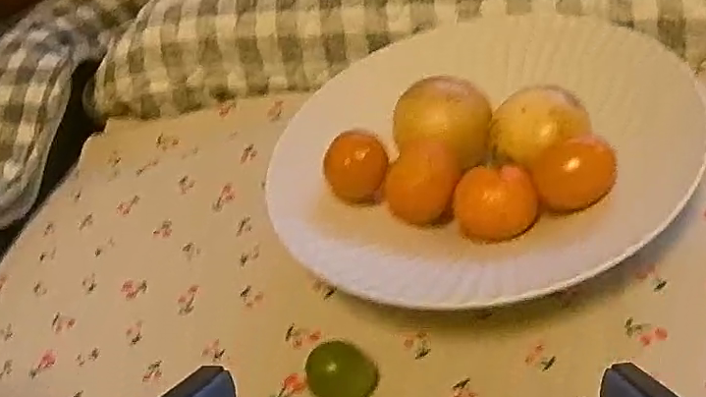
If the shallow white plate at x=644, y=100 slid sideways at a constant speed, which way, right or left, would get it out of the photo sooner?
right
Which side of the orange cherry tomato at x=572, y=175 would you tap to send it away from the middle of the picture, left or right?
left
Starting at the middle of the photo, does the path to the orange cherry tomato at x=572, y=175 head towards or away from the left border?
away from
